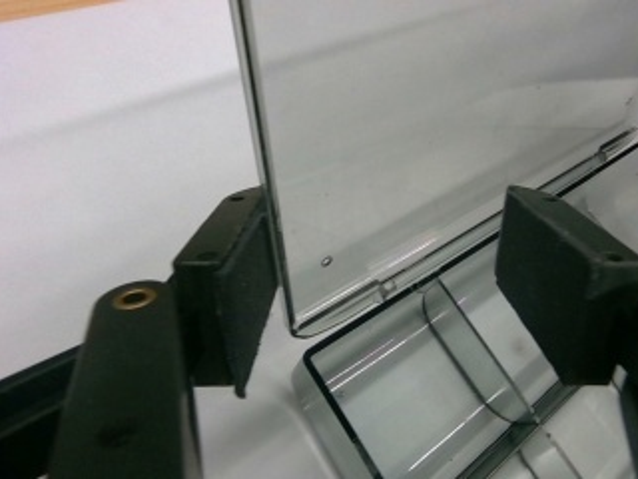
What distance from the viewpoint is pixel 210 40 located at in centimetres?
21.8

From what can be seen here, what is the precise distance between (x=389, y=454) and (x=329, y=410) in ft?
0.165

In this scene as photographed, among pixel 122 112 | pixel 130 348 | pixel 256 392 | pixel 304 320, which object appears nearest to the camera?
pixel 130 348

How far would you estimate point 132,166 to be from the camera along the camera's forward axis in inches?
7.17

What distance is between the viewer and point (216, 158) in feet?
0.625

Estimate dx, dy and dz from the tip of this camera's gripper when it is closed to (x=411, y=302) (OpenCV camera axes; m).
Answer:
(0.023, 0.030, 0.066)

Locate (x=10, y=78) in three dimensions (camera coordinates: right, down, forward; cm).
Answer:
(-12.6, -6.6, 18.9)

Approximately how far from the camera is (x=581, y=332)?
0.248 ft

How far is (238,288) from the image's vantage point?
0.082m

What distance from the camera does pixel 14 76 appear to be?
0.190 m

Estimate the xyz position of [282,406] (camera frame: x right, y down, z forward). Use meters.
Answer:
(-0.013, 0.058, 0.153)

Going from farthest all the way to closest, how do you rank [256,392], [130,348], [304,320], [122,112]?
[122,112] → [256,392] → [304,320] → [130,348]

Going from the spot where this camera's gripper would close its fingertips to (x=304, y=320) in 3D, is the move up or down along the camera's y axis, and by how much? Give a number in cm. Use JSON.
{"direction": "down", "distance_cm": 2.8}

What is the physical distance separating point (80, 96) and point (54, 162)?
0.034 meters

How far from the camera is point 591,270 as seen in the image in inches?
2.82

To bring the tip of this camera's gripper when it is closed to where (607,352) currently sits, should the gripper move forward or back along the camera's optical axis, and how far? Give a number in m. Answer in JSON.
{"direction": "back", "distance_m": 0.030}

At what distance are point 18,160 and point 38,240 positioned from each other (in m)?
0.035

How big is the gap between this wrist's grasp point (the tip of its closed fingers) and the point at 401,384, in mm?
82

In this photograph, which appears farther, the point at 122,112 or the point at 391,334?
the point at 122,112

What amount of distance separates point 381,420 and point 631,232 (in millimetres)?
155

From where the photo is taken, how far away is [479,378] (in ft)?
0.535

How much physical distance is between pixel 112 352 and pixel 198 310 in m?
0.016

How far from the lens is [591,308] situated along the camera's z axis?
7.3 cm

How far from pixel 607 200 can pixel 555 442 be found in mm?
119

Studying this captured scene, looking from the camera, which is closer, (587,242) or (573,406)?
(587,242)

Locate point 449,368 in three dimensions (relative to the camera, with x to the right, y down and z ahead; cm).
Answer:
(5.2, 5.1, 16.6)

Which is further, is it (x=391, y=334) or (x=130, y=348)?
(x=391, y=334)
